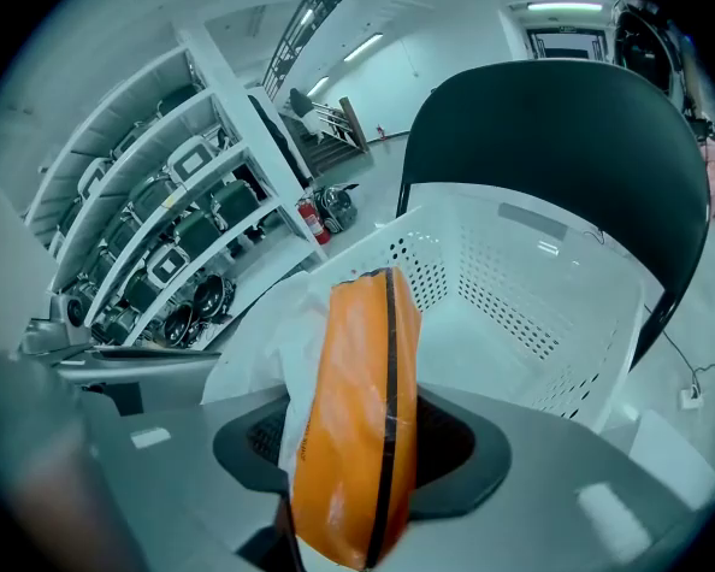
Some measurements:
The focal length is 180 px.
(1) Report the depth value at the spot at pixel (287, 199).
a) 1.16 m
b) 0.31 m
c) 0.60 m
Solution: a
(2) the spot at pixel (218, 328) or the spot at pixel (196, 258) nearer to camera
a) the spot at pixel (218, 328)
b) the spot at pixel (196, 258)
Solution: b
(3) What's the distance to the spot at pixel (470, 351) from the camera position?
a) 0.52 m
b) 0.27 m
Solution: b
